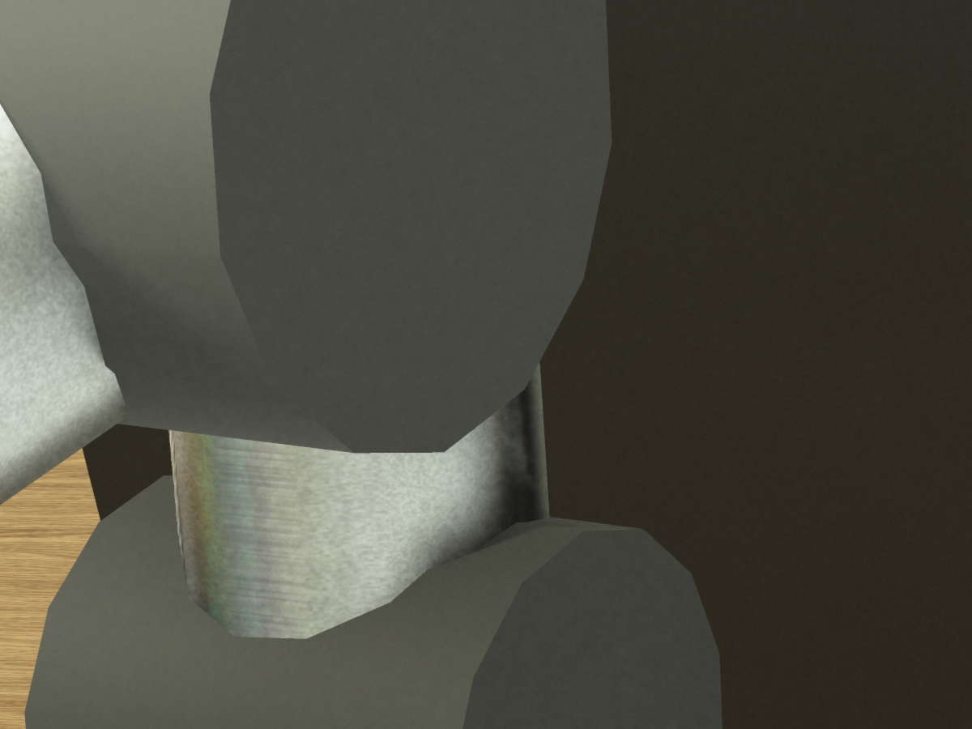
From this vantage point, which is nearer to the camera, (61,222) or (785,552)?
(61,222)

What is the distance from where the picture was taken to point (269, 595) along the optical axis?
0.80 m

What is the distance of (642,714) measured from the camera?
0.83 metres

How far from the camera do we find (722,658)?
1.42 m

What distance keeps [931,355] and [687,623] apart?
0.50 metres

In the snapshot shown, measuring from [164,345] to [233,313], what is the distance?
0.02 m

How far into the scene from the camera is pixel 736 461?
1377 mm

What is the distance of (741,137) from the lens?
4.318 ft

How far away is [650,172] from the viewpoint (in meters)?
1.34

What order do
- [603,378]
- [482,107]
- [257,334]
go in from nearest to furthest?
[257,334], [482,107], [603,378]

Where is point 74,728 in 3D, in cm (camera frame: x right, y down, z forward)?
(-9.2, 8.2, 82.9)

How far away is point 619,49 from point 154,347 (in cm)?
75.7

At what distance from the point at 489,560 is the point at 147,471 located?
700 millimetres

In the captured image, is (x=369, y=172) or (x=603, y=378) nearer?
(x=369, y=172)

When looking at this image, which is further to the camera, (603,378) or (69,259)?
(603,378)

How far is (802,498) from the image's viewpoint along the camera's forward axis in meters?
1.37

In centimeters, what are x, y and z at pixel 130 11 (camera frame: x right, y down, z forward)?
(-5.4, -5.4, 56.1)

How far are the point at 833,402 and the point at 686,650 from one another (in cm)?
51.7

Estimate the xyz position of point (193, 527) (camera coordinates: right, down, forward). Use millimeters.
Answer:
(-65, 36, 816)

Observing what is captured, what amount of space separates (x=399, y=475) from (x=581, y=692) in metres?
0.06

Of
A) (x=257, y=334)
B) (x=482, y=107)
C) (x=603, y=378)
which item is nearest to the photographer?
(x=257, y=334)

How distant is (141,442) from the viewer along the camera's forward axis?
147.9 cm

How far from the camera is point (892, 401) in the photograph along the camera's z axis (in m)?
1.34
